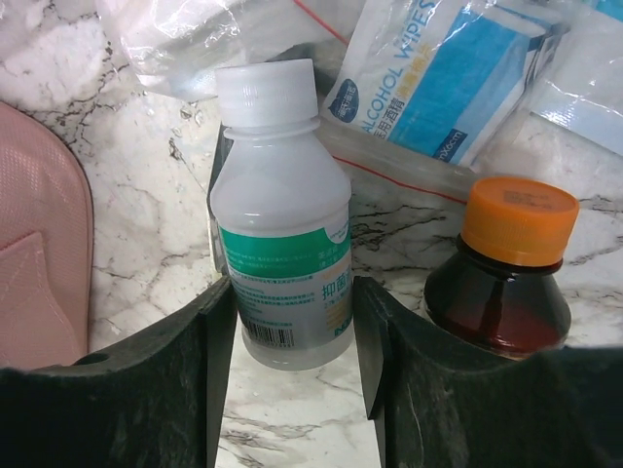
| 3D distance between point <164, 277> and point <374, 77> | 0.144m |
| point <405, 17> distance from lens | 0.097m |
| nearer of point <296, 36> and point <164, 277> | Point <296, 36> |
